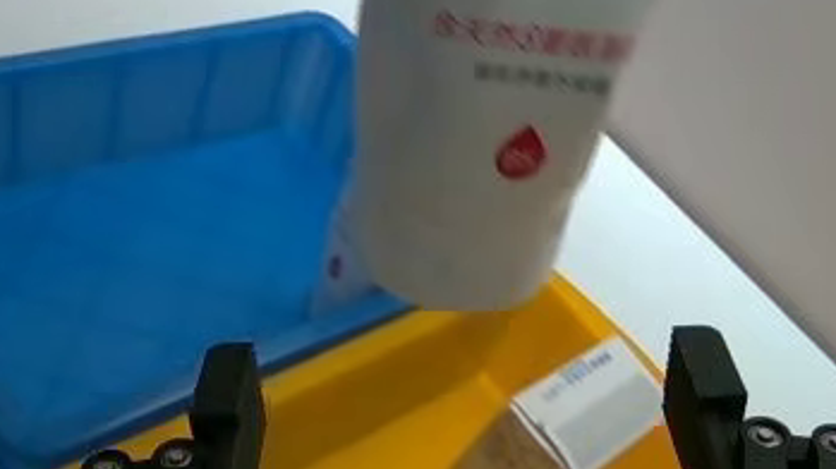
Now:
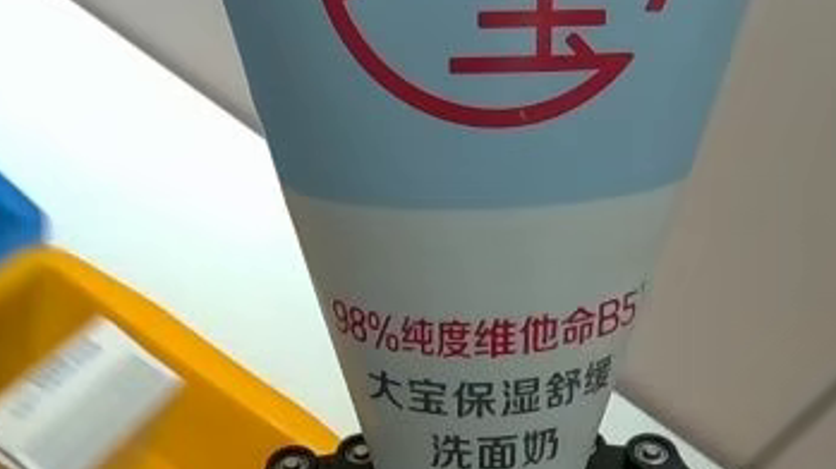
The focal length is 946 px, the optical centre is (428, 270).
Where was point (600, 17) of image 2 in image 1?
moved
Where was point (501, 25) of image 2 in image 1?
moved
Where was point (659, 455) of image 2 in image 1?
on the gripper
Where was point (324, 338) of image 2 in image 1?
hidden
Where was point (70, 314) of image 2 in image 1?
[541, 330]
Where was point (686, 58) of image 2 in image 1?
moved
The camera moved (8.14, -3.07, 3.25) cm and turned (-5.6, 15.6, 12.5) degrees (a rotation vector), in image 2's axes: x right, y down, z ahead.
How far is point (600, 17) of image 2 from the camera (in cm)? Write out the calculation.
Same point in image 1: it moved, so can't triangulate
Estimated depth: about 8.7 cm
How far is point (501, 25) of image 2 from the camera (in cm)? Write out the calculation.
Same point in image 1: it moved, so can't triangulate
Estimated depth: about 8.5 cm
